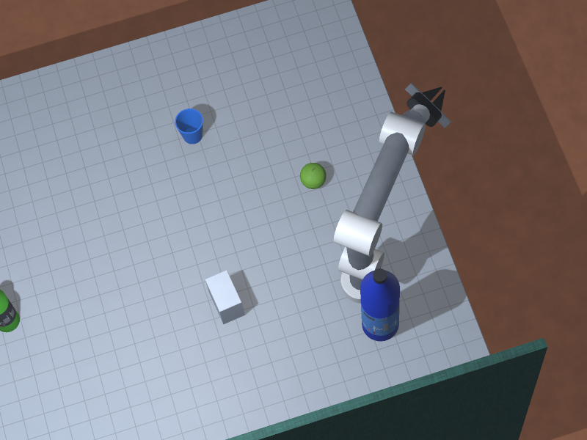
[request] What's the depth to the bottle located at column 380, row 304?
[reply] 3.17 m
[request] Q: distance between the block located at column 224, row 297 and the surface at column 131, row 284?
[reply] 0.26 m
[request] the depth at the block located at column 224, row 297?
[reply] 3.36 m
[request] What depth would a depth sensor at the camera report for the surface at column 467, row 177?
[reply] 4.35 m
